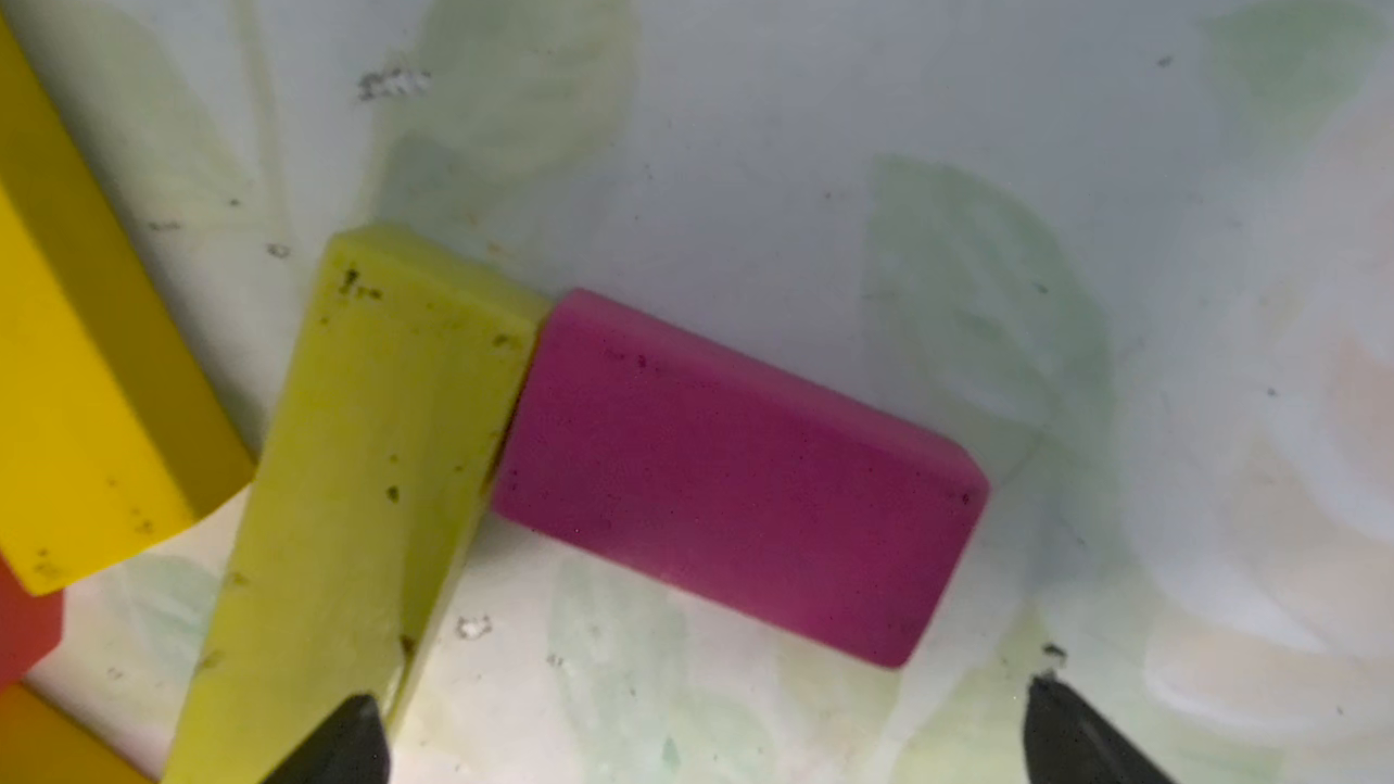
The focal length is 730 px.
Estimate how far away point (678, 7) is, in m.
0.10
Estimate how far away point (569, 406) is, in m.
0.09
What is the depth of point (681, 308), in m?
0.10
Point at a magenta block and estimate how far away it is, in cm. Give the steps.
Position in the image: (734, 479)
Opposite edges: (521, 395), (956, 568)
Apparent span = √((956 - 521)² + (568 - 395)²) = 468 px
Actual span ≈ 6.0 cm
Depth = focal length · actual span / apparent span = 730 · 6.0 / 468 = 9.4 cm
